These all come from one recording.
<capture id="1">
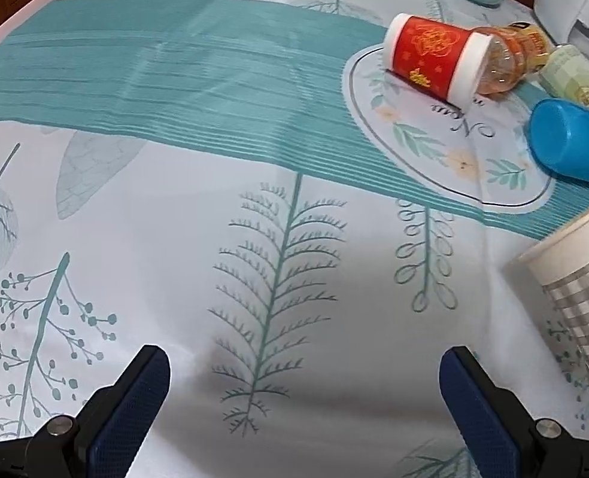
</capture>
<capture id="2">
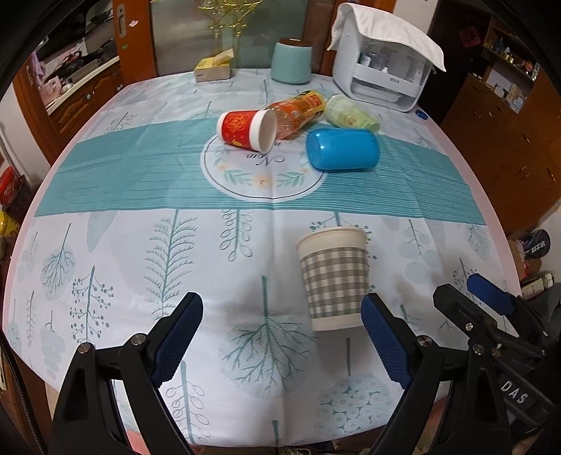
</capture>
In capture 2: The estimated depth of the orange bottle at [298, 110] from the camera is 308 millimetres.
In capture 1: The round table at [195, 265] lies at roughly 179 millimetres from the camera.
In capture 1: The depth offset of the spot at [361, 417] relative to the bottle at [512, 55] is -91 millimetres.
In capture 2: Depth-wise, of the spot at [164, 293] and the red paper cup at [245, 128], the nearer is the spot at [164, 293].
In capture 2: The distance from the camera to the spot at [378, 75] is 390 millimetres.
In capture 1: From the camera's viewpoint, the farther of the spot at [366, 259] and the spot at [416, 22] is the spot at [416, 22].
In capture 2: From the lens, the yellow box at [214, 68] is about 438 millimetres away.
